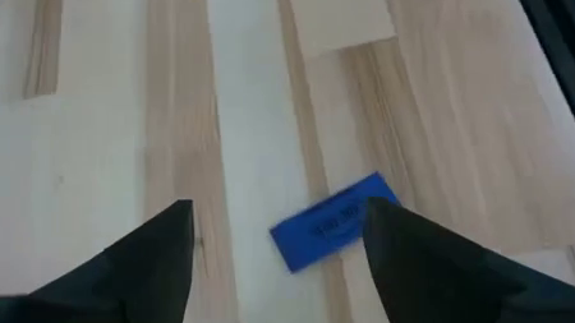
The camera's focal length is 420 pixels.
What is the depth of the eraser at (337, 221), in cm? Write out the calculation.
Actual span: about 5.0 cm
Endpoints: (280, 251), (393, 192)
Apparent span = sqrt((393 - 280)^2 + (251 - 192)^2) = 127 px
Depth = focal length * actual span / apparent span = 420 * 5.0 / 127 = 16.5 cm
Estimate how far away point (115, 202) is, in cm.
19.4
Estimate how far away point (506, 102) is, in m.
0.165
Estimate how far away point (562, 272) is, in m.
0.141
